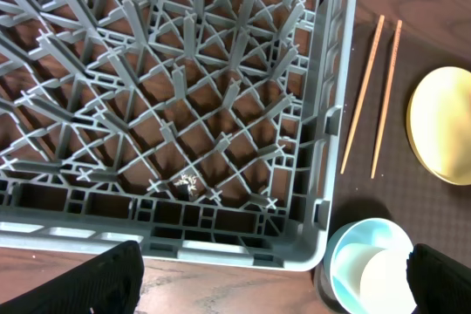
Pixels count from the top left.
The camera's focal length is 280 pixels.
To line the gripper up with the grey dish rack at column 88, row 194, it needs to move 19.4 cm to the left.
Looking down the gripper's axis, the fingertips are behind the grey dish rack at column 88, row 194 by 17.4 cm.
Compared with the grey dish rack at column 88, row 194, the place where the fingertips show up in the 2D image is lower.
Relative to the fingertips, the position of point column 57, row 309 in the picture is lower.
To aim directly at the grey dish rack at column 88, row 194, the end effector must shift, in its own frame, down.
